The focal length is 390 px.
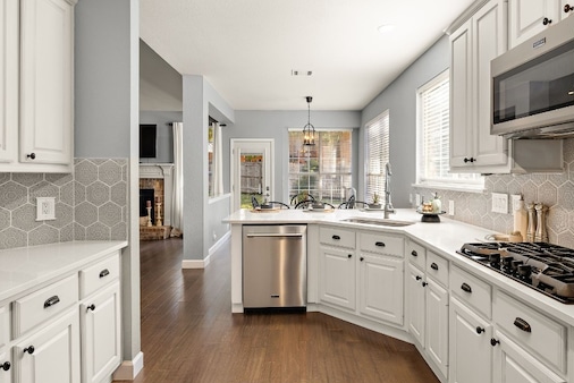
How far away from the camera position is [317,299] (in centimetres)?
365

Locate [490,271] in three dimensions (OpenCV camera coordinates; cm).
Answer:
(88, 35, 163)

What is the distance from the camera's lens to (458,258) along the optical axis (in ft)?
6.31

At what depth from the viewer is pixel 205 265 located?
558cm

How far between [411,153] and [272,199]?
3.94 meters

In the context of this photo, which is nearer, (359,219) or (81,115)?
(81,115)

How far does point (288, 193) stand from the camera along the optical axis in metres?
8.16

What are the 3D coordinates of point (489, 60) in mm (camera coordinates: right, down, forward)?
(1185, -766, 2186)

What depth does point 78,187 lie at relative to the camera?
8.18 feet

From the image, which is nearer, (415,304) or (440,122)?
(415,304)

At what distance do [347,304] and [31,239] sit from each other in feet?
7.81

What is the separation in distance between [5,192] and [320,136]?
655 cm

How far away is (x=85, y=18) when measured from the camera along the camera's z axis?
8.17ft

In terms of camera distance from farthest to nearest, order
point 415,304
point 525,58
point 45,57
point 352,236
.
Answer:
point 352,236 → point 415,304 → point 45,57 → point 525,58

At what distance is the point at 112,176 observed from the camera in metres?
2.49

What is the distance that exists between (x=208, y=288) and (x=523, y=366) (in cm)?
365

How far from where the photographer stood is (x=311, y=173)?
825cm

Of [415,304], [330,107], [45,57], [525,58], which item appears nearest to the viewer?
[525,58]

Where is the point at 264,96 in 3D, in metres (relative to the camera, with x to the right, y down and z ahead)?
(-0.38, -1.68, 6.83)

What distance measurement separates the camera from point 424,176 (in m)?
4.30

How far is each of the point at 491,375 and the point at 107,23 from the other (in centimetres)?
288

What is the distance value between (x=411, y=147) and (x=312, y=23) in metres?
1.97

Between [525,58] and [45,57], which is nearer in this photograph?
[525,58]
